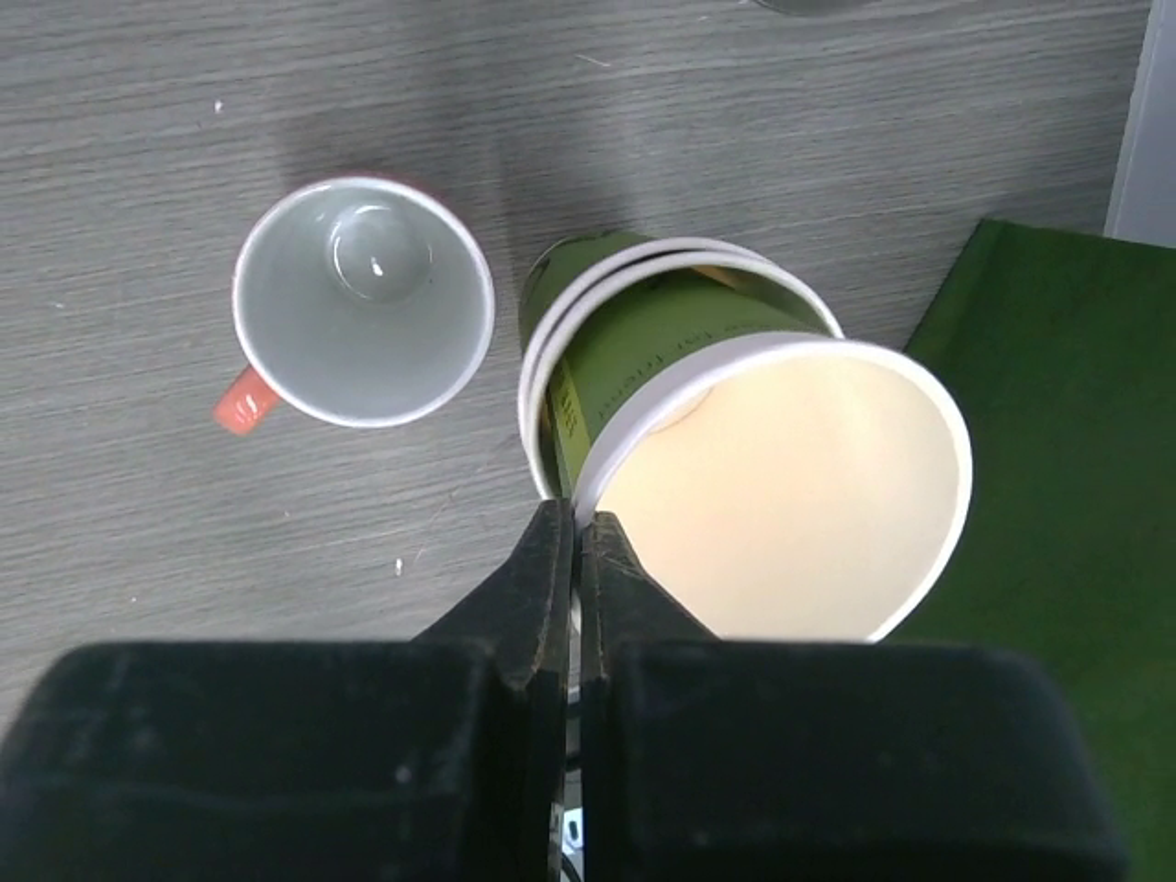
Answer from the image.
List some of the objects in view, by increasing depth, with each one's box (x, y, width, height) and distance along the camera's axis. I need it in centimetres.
dark green cloth: [895, 220, 281, 662]; 26.1 cm
white ceramic mug: [215, 176, 279, 258]; 26.9 cm

